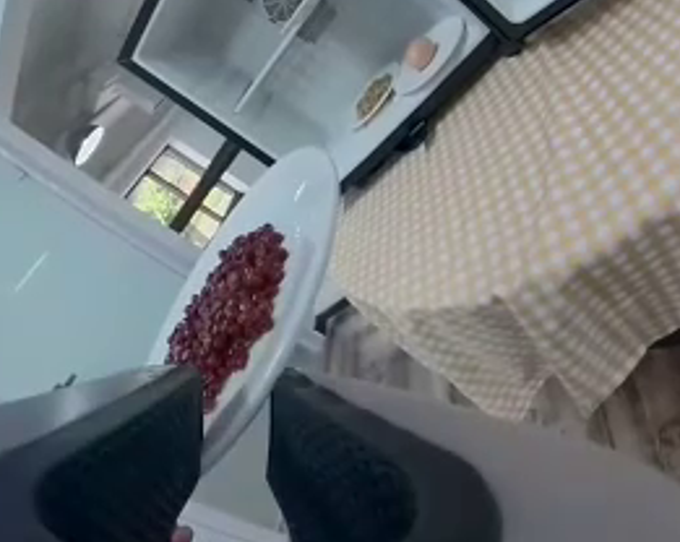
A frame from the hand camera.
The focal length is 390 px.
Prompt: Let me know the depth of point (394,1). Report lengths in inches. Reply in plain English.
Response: The estimated depth of point (394,1) from the camera is 24.9 inches.

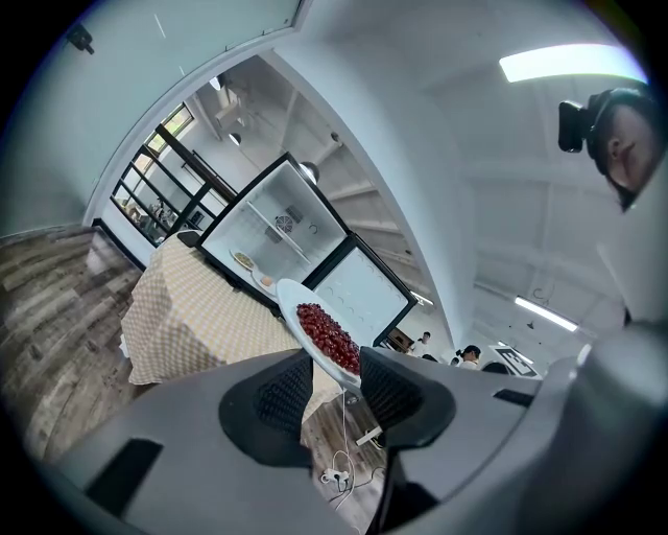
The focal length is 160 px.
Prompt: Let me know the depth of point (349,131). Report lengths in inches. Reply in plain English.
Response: The estimated depth of point (349,131) from the camera is 48.8 inches.

